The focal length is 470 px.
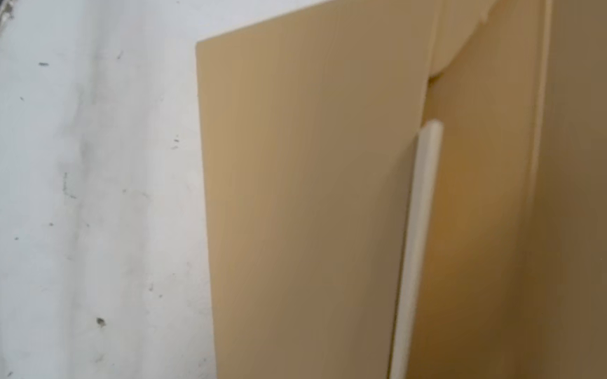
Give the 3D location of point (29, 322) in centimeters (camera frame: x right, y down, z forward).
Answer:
(-7.3, 3.5, 13.8)

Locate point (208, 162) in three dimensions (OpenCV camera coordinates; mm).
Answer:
(-26, -6, 146)

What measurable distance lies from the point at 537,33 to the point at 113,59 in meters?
0.113

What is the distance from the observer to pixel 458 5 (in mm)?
71

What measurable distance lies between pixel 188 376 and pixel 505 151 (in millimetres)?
126

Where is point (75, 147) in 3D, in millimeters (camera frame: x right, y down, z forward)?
(-59, -9, 139)

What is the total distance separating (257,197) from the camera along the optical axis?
0.400 feet

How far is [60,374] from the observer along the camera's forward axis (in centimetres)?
14.1

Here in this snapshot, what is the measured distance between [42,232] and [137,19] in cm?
5.9

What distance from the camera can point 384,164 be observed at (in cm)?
8.1

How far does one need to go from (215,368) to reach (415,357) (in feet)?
0.319

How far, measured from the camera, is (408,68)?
7.9 centimetres

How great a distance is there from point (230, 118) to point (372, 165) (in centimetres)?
5.9

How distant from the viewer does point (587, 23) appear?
59 millimetres

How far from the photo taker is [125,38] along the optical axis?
0.465 ft

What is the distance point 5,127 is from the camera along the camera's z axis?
5.27 inches

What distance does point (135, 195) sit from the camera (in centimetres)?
14.5

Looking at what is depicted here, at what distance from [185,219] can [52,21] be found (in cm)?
5.6
